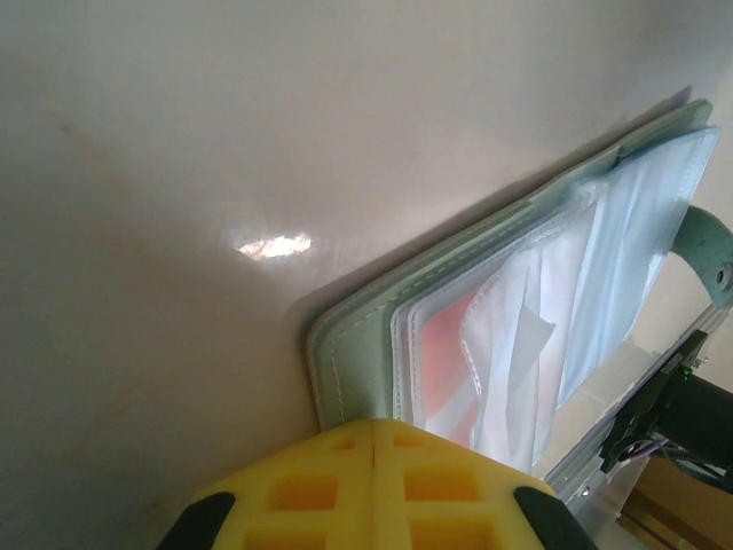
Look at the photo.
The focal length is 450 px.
Q1. Would you say the card holder @ 355,361 lies more than 4 centimetres from where the camera is? Write 1 for yes and 0 for no.
A1. 1

Q2. Camera distance of the red card @ 441,344? Give it in centimetres.
A2. Approximately 9.5 centimetres

Q3. What's the depth of the spot at pixel 557,448 in this frame? Give it in centimetres.
A3. Approximately 24.5 centimetres

Q4. How far does the camera sit from the spot at pixel 336,406? Give it in centimetres.
A4. Approximately 8.4 centimetres

Q5. In this picture, how far from the camera is the spot at pixel 640,158? Give it in centimetres.
A5. Approximately 12.6 centimetres

Q6. The spot at pixel 528,96 vs the spot at pixel 530,280, which is nearer the lens?
A6. The spot at pixel 528,96

